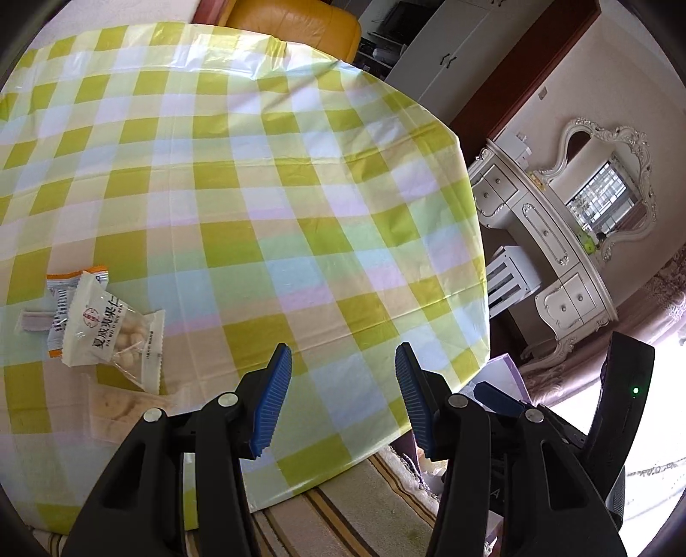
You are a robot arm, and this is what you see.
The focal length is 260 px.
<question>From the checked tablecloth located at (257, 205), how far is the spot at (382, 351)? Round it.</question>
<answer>Best guess: 21 centimetres.</answer>
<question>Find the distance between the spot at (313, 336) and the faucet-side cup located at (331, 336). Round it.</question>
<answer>I don't see any faucet-side cup in this image.</answer>
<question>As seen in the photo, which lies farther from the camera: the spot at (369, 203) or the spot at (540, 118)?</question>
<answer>The spot at (540, 118), I'd say.</answer>
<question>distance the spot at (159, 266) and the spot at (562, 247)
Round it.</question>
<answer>Around 147 centimetres.</answer>
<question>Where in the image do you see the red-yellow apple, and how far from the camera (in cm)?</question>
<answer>I'd need a view that shows the red-yellow apple, and this one doesn't.</answer>
